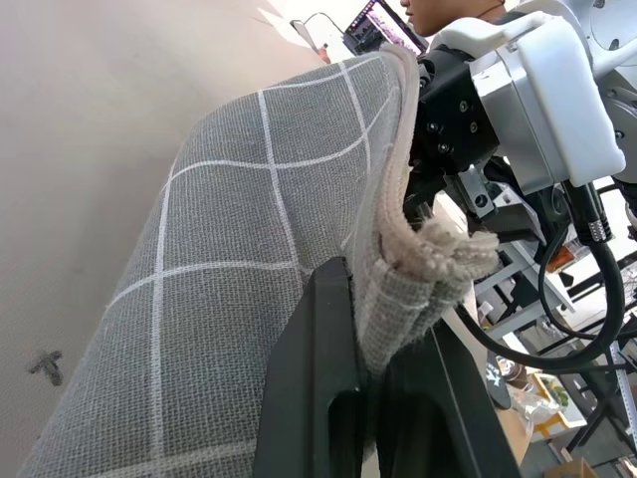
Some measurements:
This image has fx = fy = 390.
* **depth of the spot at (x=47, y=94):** 159 millimetres
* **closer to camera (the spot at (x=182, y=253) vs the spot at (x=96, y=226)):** the spot at (x=182, y=253)
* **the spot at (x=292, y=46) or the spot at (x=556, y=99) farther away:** the spot at (x=292, y=46)
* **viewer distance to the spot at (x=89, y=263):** 112 millimetres
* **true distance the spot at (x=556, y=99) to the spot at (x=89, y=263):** 148 millimetres
